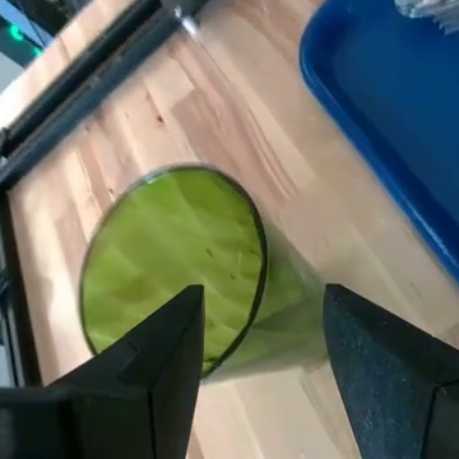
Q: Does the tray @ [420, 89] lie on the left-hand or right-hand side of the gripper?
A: right
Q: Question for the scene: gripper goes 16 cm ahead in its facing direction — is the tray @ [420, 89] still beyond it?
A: yes
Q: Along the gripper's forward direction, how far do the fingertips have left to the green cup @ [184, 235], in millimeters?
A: 77
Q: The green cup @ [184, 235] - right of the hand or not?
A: no
